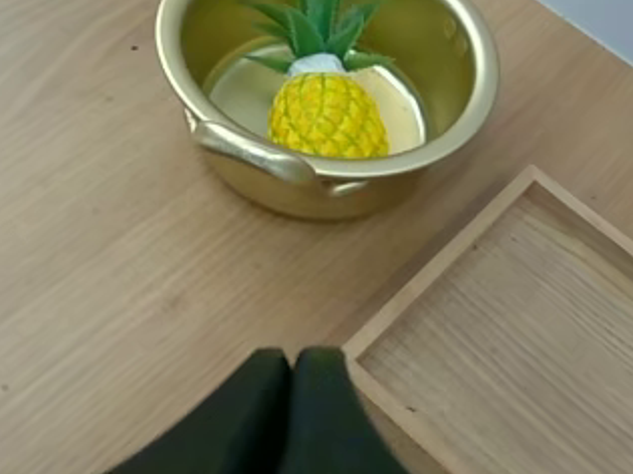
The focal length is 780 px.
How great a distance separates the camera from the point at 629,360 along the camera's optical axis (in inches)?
14.56

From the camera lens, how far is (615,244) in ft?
1.274

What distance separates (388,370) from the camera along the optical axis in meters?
0.353

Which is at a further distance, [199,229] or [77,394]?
[199,229]

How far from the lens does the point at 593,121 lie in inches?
18.26

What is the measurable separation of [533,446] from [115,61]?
0.299 m

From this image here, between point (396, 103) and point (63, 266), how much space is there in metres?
0.199

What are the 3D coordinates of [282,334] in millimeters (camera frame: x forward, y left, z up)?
(366, 15, -44)

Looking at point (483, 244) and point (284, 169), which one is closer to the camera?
point (284, 169)

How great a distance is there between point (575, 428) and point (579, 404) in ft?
0.039

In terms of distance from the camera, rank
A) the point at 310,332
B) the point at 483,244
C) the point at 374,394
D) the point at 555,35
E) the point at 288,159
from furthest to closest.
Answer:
1. the point at 555,35
2. the point at 483,244
3. the point at 310,332
4. the point at 374,394
5. the point at 288,159

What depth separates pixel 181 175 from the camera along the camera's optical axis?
405 millimetres

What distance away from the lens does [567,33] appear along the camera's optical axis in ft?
1.656

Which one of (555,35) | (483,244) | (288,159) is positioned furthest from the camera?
(555,35)

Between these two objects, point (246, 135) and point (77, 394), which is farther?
point (77, 394)

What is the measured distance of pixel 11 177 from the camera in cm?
39.3

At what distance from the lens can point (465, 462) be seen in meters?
0.334

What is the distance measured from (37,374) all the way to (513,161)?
26.8cm

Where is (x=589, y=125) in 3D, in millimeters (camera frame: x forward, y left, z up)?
(461, -168, 68)

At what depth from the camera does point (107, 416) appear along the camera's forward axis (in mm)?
338

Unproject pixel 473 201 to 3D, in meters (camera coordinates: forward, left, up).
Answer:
(0.420, -0.086, 0.019)

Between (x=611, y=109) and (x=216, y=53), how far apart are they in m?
0.246

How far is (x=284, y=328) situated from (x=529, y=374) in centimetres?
11.5
